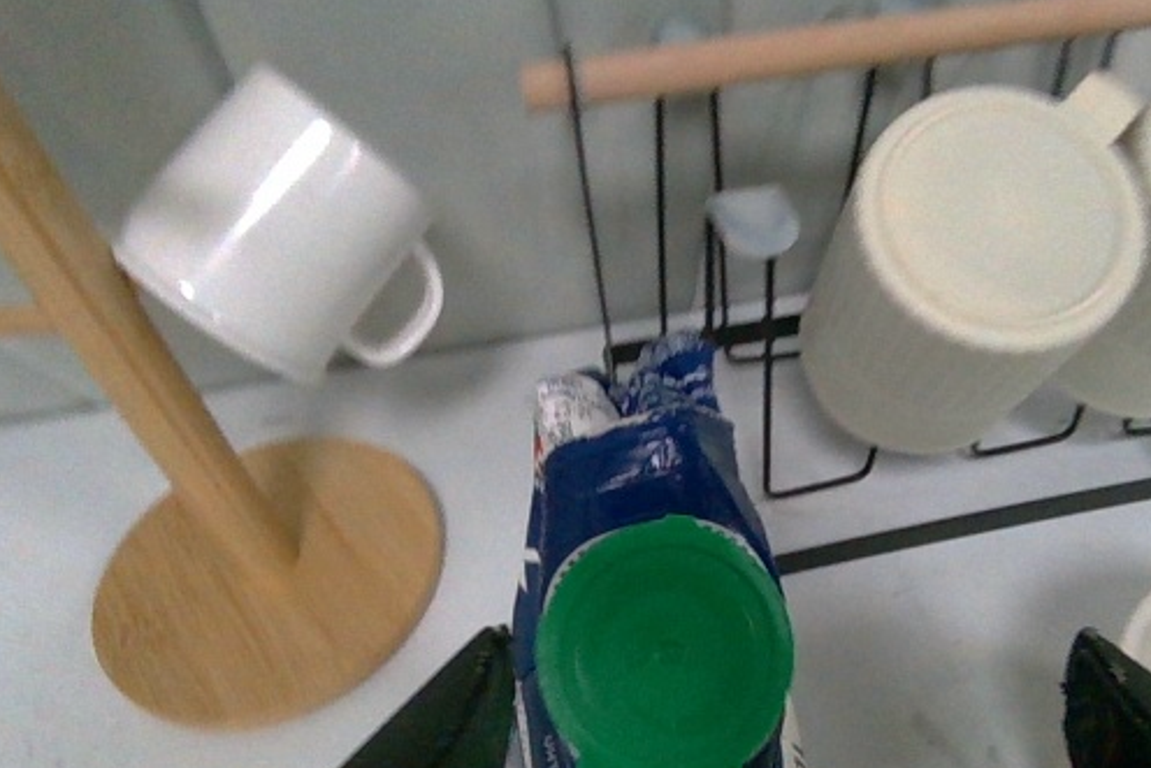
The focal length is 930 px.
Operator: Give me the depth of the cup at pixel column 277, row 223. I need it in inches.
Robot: 9.7
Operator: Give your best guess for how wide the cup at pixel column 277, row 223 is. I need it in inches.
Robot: 3.6
